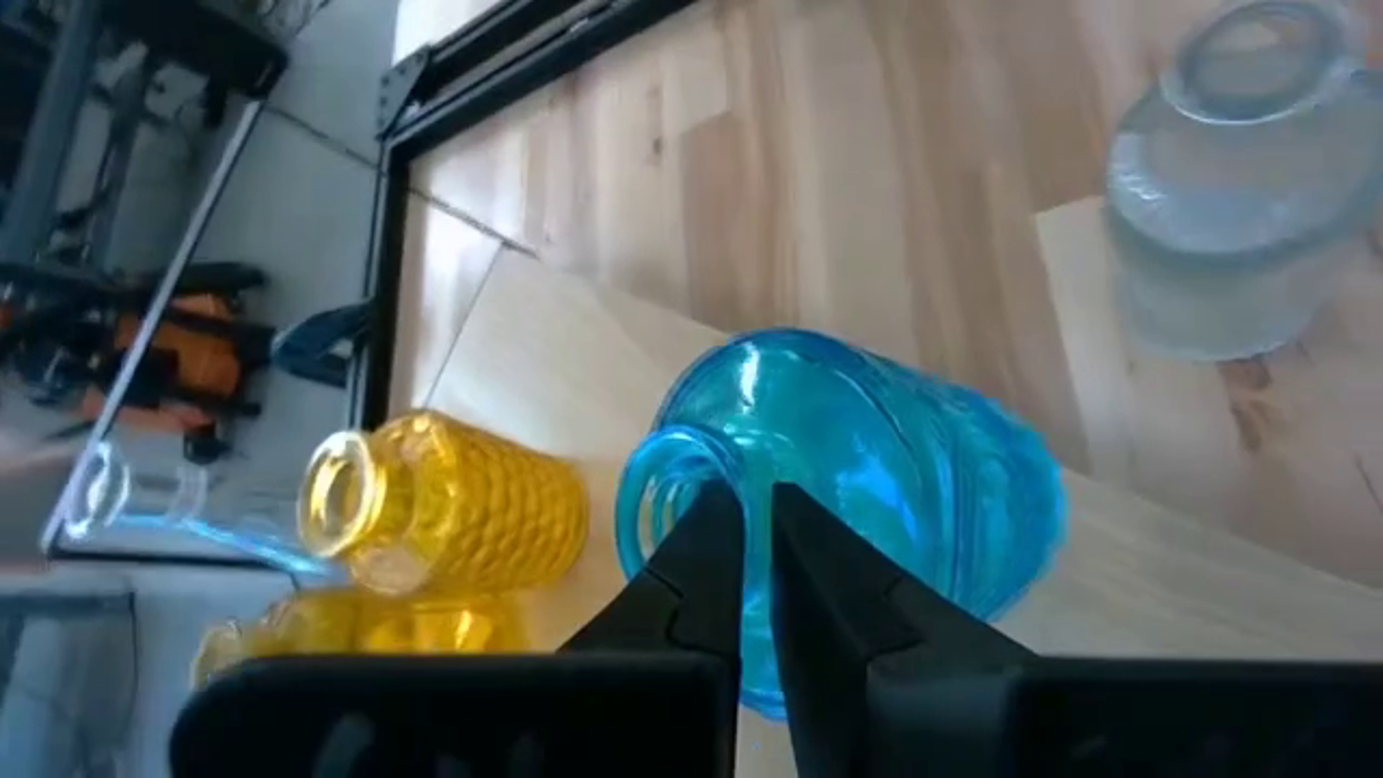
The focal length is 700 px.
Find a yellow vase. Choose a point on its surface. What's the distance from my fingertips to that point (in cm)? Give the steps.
Where the fingertips would meet: at (760, 517), depth ≈ 11.0 cm
Yellow vase: at (444, 508), depth ≈ 24.1 cm
Forward = object depth - fingertip depth = 24.1 - 11.0 = 13.1 cm
Right of the fingertips ≈ -9.7 cm
Down from the fingertips ≈ 2.0 cm
Distance = sqrt(forward^2 + right^2 + down^2) = sqrt(13.1^2 + (-9.7)^2 + 2.0^2) = 16.4 cm
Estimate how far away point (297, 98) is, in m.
2.74
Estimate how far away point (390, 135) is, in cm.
53.1
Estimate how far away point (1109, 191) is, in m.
0.18
